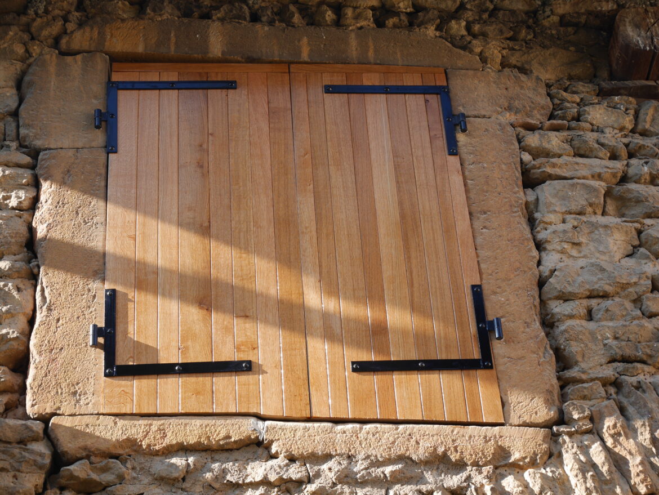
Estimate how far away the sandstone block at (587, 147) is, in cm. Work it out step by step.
Opposite edges: (570, 145), (608, 151)
True size: about 14.0 cm
Apparent size = sqrt((608 - 570)^2 + (151 - 145)^2) = 38 px
Focal length: about 1220 px
Distance = focal length * true size / apparent size = 1220 * 14.0 / 38 = 449.5 cm
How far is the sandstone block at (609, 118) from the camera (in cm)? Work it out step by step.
Opposite edges: (579, 111), (633, 123)
True size: about 20.8 cm
Apparent size = sqrt((633 - 579)^2 + (123 - 111)^2) = 55 px
Distance = focal length * true size / apparent size = 1220 * 20.8 / 55 = 461.4 cm
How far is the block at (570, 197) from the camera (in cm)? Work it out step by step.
Opposite edges: (534, 190), (605, 190)
True size: about 27.2 cm
Apparent size = 605 - 534 = 71 px
Distance = focal length * true size / apparent size = 1220 * 27.2 / 71 = 467.4 cm
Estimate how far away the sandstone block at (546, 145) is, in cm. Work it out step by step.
Opposite edges: (520, 148), (568, 144)
True size: about 17.5 cm
Apparent size = sqrt((568 - 520)^2 + (148 - 144)^2) = 48 px
Distance = focal length * true size / apparent size = 1220 * 17.5 / 48 = 444.8 cm
